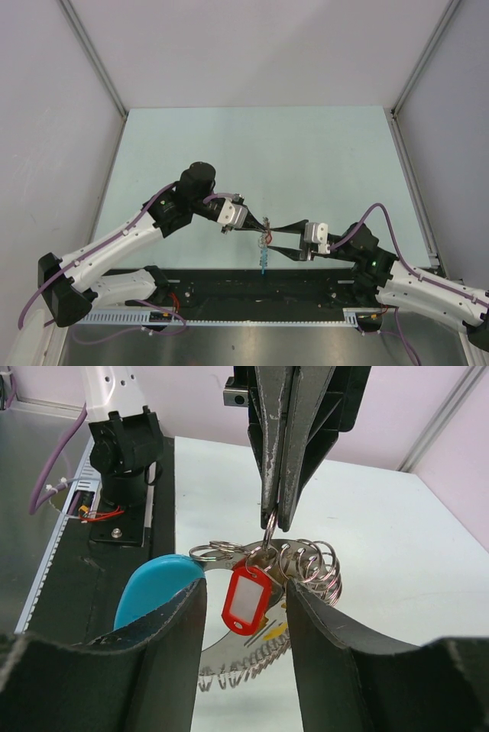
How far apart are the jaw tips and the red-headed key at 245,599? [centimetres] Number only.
1.6
